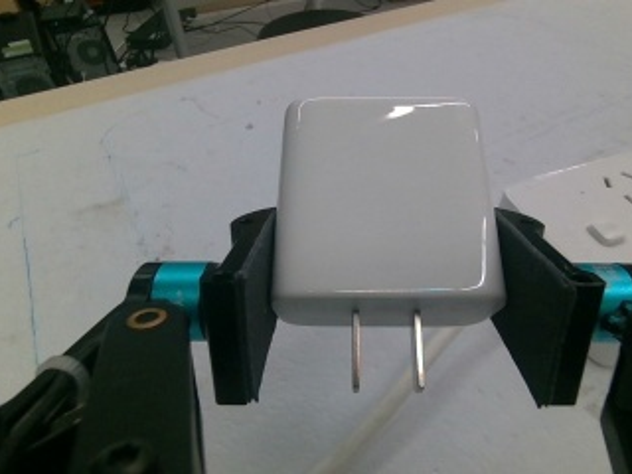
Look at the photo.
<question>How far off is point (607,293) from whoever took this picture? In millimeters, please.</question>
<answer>Point (607,293) has a depth from the camera of 77 mm.</answer>
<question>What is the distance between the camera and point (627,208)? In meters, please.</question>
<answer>From where the picture was taken, point (627,208) is about 0.185 m away.</answer>
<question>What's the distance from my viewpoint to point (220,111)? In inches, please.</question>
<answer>Seen from the camera, point (220,111) lies at a depth of 12.6 in.</answer>
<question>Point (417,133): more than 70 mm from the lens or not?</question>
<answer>yes</answer>
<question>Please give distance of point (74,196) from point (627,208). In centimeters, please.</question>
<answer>A string stretched from point (74,196) to point (627,208) would measure 29.4 cm.</answer>
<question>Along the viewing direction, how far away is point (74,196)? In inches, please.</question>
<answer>The z-distance from the camera to point (74,196) is 10.3 in.</answer>
